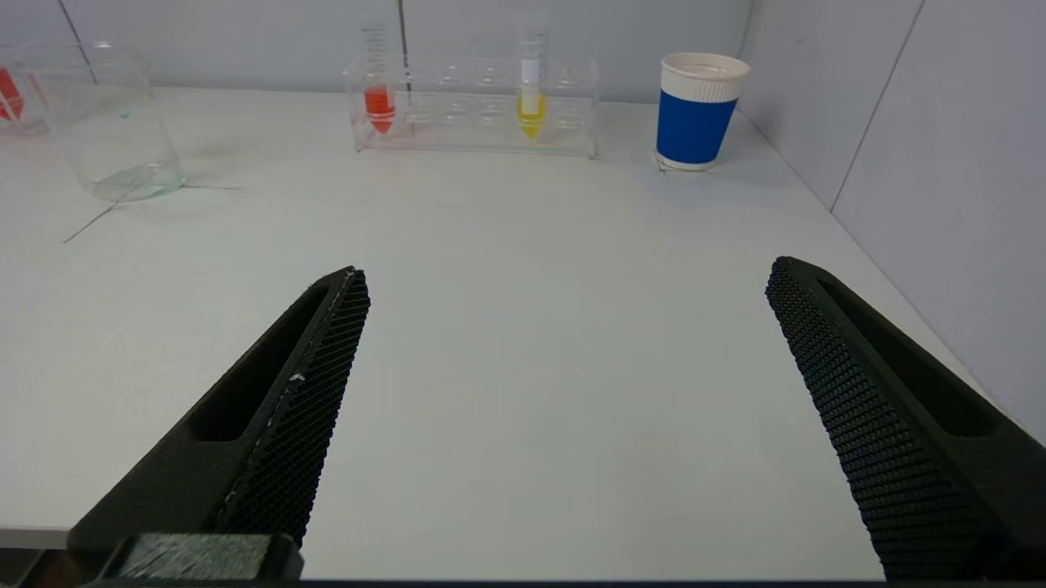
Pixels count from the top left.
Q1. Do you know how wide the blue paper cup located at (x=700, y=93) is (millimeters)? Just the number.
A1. 62

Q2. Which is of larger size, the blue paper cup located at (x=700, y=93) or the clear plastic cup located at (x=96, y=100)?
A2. clear plastic cup

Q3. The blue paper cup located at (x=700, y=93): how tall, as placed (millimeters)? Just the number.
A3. 91

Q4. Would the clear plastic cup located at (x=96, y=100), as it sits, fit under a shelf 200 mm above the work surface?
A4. yes

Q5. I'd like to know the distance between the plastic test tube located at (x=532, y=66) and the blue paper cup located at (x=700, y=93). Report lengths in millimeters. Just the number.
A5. 150

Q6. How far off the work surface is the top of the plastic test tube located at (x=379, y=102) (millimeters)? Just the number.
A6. 74

